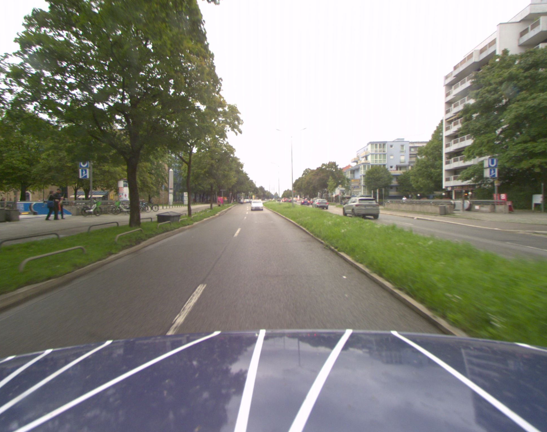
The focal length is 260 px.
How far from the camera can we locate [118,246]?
834 centimetres

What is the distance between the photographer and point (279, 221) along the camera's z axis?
1689 centimetres

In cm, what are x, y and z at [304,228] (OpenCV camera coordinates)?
(142, 55, 1222)

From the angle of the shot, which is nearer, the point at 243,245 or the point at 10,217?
the point at 243,245

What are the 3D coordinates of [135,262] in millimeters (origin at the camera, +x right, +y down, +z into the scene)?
(-3946, 1309, 7213)

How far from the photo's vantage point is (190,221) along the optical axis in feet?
58.2

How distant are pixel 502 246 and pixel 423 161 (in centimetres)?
4687

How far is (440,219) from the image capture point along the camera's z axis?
17613 mm

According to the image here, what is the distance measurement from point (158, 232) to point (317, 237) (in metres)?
6.95

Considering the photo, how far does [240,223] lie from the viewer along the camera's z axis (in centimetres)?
1752

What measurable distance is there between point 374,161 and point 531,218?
5434cm

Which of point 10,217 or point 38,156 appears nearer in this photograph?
point 10,217

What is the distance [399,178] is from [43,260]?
232 feet

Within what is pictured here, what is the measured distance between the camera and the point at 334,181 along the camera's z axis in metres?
78.1

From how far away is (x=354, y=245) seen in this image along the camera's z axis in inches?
255

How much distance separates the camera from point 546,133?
22091 millimetres

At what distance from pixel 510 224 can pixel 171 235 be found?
1721 centimetres

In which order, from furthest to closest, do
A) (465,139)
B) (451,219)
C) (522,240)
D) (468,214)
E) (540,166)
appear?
(465,139) > (540,166) > (468,214) > (451,219) > (522,240)

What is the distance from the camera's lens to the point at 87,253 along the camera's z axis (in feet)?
24.8

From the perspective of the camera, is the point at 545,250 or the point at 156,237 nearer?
the point at 545,250

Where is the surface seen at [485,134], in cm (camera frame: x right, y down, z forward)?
(1845, -718, 2281)

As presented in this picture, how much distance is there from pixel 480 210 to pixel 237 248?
22.3 m

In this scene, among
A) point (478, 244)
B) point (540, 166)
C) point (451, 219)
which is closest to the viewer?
point (478, 244)
